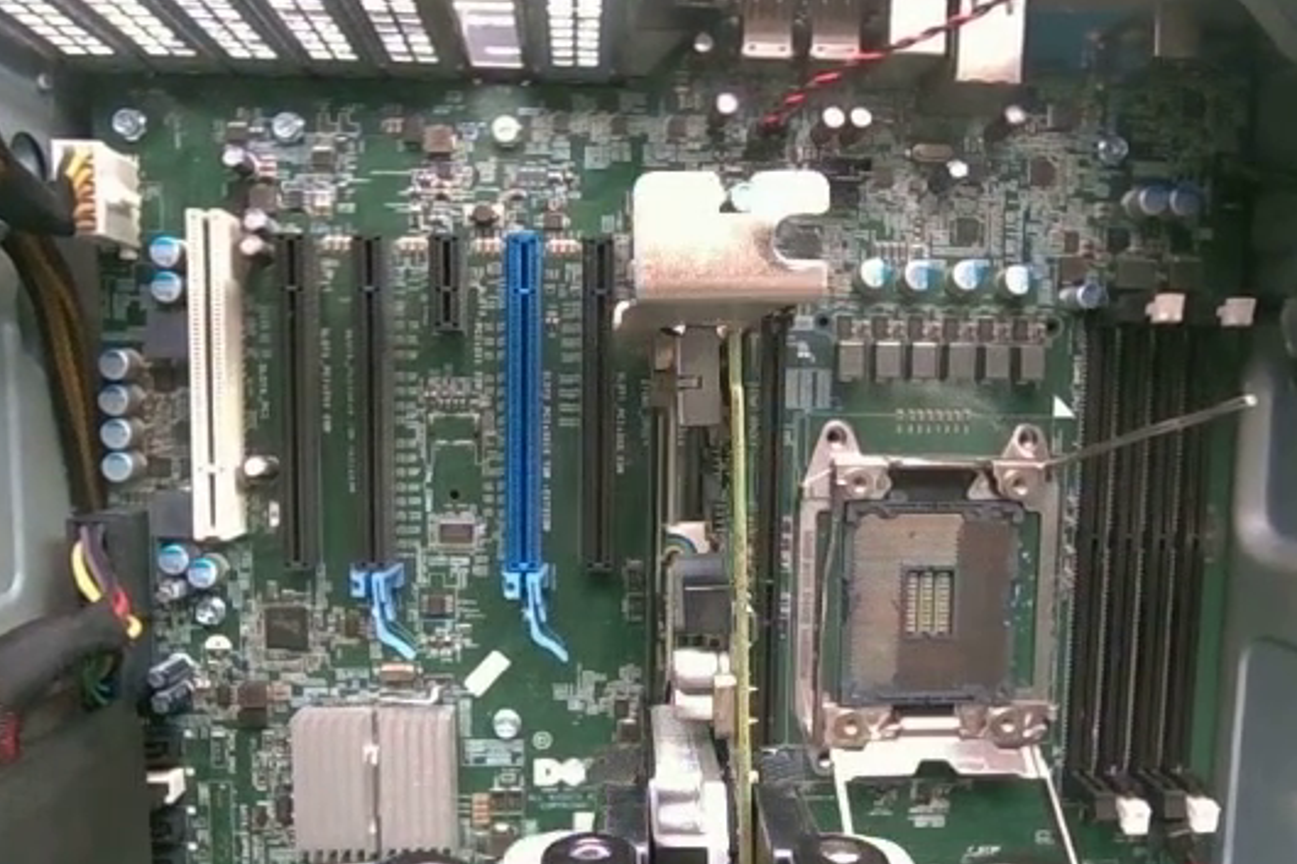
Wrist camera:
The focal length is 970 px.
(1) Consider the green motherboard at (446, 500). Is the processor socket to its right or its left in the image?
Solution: Right.
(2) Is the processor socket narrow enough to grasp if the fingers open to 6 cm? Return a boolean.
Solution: False
